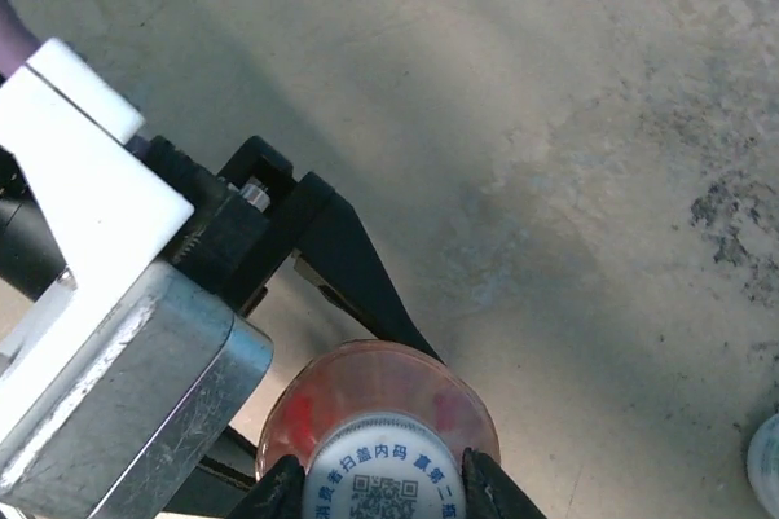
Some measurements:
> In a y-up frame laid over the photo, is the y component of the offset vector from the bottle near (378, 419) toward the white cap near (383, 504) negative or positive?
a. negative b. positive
a
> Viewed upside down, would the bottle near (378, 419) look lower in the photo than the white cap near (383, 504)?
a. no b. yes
b
